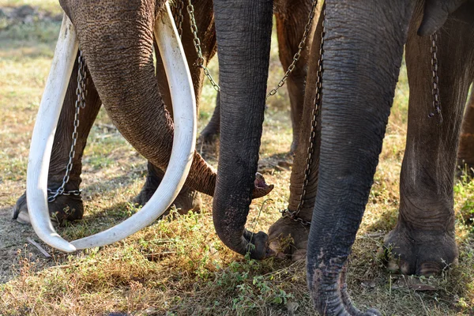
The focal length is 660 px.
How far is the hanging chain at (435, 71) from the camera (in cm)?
282.2
